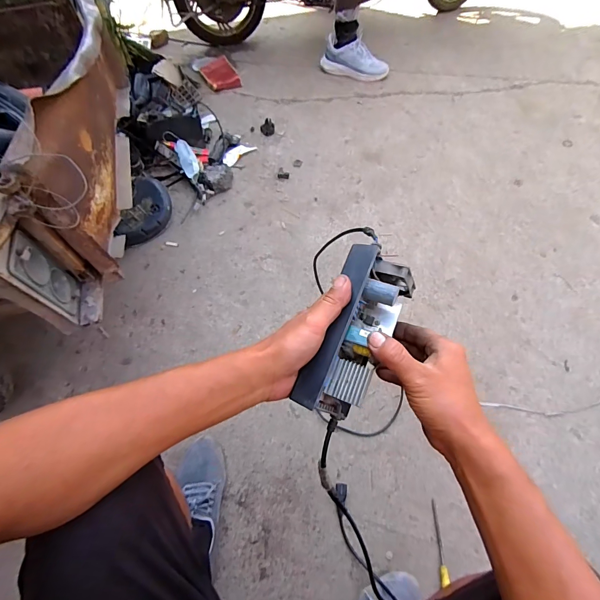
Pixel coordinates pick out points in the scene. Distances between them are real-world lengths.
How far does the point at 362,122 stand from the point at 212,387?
131.6cm

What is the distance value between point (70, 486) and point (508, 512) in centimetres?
34.4

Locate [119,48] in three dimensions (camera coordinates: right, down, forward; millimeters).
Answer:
(-618, -861, 1210)

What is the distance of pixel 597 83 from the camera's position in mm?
1393

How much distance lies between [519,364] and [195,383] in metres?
0.882

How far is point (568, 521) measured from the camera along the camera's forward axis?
71.3 centimetres

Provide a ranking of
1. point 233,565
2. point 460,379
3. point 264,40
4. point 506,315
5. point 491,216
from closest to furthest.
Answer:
point 460,379
point 233,565
point 506,315
point 491,216
point 264,40

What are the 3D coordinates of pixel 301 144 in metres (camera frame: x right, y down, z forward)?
(0.006, -0.573, 1.299)

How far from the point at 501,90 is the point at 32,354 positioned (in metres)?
1.853

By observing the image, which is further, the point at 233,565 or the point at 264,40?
the point at 264,40

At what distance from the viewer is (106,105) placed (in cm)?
63.4

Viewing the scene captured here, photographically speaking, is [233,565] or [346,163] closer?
[233,565]

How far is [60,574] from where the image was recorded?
298 mm

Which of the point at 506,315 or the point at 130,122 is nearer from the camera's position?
the point at 506,315

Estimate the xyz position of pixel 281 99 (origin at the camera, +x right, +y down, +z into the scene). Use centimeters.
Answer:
(-7.6, -80.5, 141.4)

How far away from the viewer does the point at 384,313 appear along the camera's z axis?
0.417 meters

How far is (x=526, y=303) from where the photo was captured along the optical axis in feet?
3.186

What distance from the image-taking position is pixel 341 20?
1.317 meters

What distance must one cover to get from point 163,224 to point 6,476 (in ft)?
3.106

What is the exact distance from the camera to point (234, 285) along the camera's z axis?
3.262ft

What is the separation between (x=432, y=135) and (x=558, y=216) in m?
0.511

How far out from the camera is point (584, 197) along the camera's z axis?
3.681 ft

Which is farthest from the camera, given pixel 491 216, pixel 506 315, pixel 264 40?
pixel 264 40
